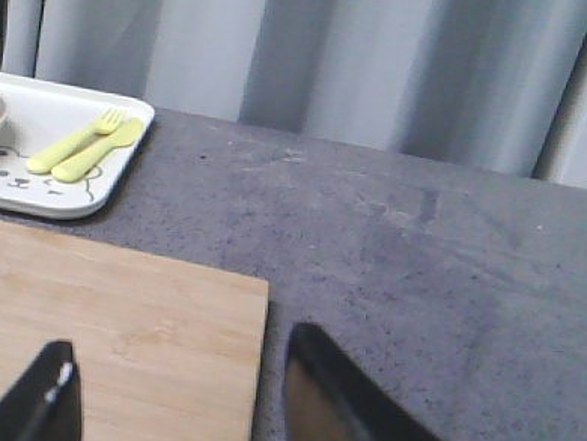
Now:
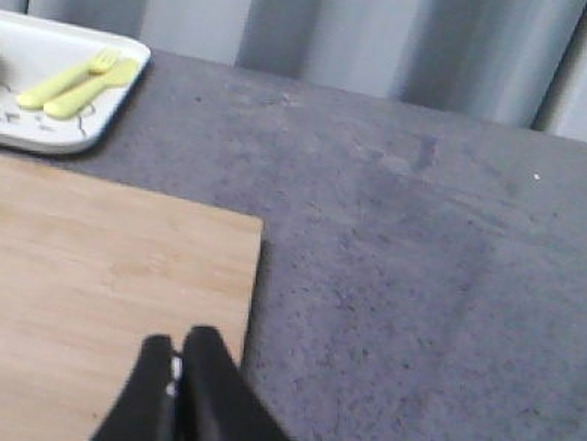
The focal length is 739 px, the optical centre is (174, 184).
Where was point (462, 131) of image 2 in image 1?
[464, 182]
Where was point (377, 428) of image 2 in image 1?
out of view
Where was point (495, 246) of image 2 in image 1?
[500, 300]
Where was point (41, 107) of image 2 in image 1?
[50, 171]
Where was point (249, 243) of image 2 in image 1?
[255, 305]
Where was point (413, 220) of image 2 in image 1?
[418, 276]
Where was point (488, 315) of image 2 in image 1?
[495, 372]
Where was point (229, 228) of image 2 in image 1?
[235, 290]
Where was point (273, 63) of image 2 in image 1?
[275, 118]
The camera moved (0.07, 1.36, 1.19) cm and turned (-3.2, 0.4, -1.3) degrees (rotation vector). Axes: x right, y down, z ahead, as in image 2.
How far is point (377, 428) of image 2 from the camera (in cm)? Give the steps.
Match in image 1: out of view, so can't triangulate
Depth ≈ 33.2 cm
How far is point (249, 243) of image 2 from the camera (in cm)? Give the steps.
Match in image 1: (255, 305)
Lens distortion: small
Corrected for the turn = (255, 305) rotated by (3.2, -0.4, 1.3) degrees = (247, 265)
Shift in y = 265 − 243 = 22 px
Pixels from centre = 265 − 184 = 81 px
Depth = (focal length × move down − pixels from centre × move ahead) ÷ shift = (739 × 1.36 − 81 × 1.19) ÷ 22 = (1005.04 − 96.39) ÷ 22 = 908.65 ÷ 22 = 41.3 cm
